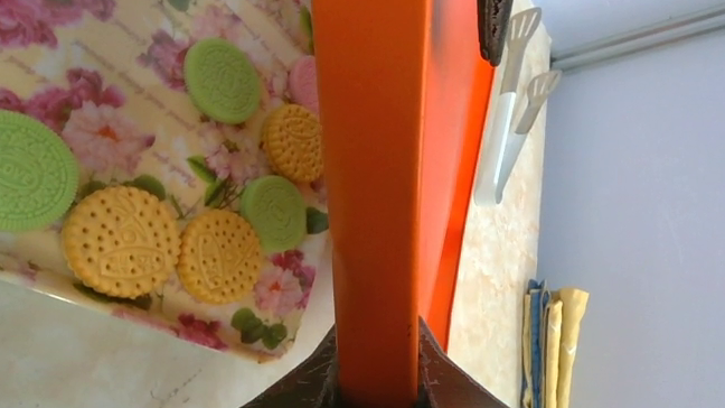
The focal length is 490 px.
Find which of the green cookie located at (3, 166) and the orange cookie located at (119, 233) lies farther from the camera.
The orange cookie.

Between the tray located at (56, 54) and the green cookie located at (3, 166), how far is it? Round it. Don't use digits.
Five centimetres.

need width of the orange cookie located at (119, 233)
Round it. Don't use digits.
Five centimetres.

